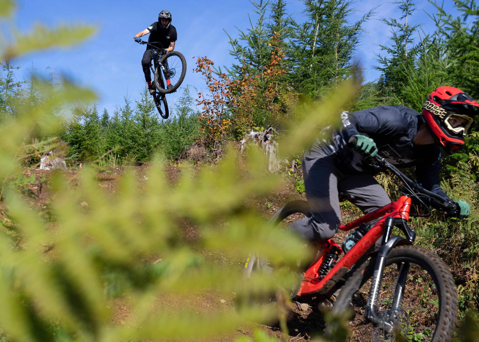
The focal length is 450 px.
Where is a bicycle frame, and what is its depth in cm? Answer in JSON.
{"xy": [357, 249], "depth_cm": 215.4}
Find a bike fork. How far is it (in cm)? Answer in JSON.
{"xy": [379, 280], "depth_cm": 191.2}
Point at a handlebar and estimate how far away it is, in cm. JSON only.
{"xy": [407, 180], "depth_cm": 204.2}
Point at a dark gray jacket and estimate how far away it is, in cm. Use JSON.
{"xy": [387, 142], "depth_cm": 212.4}
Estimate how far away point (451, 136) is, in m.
1.856
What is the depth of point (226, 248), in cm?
82.2
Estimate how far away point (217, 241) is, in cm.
82.5
